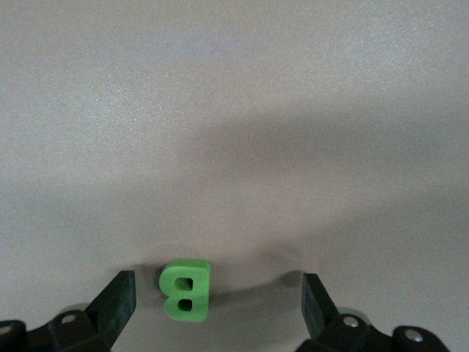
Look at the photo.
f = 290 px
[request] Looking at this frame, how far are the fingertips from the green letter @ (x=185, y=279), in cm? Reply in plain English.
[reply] Straight-line range from the fingertips to the green letter @ (x=185, y=279): 2.5 centimeters.
